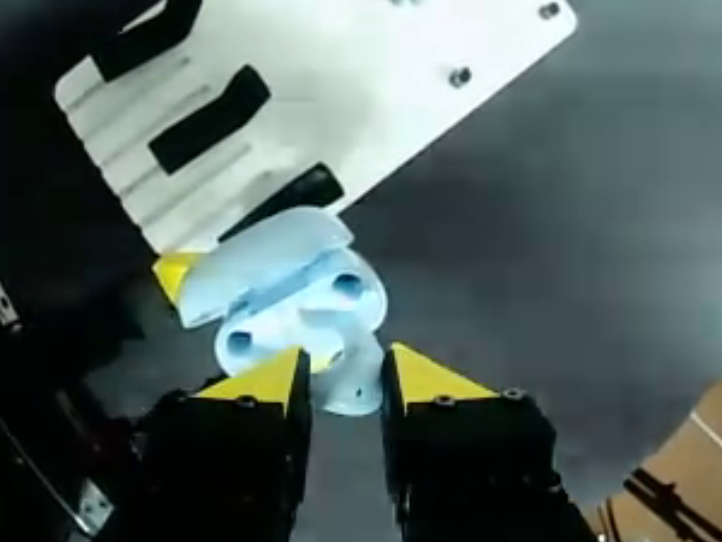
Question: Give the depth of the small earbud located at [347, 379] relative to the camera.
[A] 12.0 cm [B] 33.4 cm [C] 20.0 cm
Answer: A

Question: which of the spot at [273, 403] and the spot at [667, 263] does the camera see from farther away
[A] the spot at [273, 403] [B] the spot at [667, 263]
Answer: B

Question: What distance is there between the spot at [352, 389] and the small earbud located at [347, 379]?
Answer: 0.3 cm

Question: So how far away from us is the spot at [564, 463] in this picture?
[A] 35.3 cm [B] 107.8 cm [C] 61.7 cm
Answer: A

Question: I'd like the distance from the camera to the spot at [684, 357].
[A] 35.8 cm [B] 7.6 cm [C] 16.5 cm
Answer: A

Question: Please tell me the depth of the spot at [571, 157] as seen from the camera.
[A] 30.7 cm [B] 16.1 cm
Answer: A

